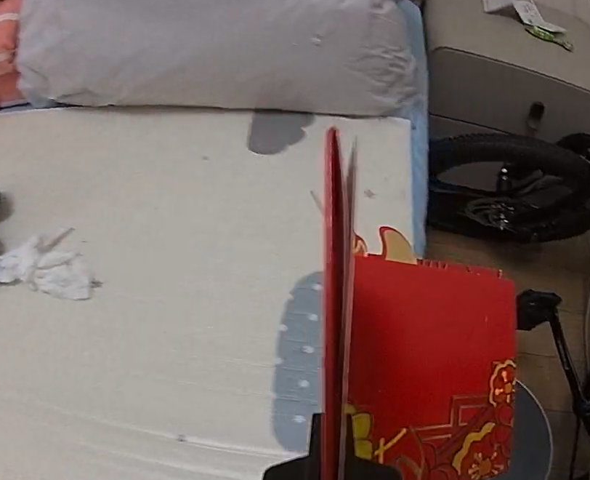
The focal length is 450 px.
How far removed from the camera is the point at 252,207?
43.1cm

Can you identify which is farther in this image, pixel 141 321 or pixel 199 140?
pixel 199 140

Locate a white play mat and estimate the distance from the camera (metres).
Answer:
(112, 355), 0.343 metres

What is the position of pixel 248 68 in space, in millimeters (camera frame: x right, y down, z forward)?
(-51, -186, 454)

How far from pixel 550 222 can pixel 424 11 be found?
19.16 inches

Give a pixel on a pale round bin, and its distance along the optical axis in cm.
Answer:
(532, 460), 50.8 cm

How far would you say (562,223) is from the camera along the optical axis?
0.784m

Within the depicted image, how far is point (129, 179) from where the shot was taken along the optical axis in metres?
0.460

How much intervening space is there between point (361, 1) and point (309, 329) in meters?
0.329

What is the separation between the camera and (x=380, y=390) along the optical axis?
13.7 cm

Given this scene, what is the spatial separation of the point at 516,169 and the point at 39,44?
84.3 centimetres

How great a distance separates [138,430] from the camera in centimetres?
30.6

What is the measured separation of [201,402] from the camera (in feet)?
1.048

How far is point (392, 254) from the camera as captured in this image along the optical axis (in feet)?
0.506

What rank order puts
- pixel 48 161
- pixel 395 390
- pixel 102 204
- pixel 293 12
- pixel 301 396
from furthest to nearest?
pixel 48 161
pixel 102 204
pixel 293 12
pixel 301 396
pixel 395 390

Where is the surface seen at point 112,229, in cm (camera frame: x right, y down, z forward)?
(-18.2, -1.6, 42.0)

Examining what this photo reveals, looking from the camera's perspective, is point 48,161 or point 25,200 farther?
point 48,161

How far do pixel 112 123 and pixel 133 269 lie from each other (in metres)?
0.234

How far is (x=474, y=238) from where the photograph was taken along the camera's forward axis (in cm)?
101.7
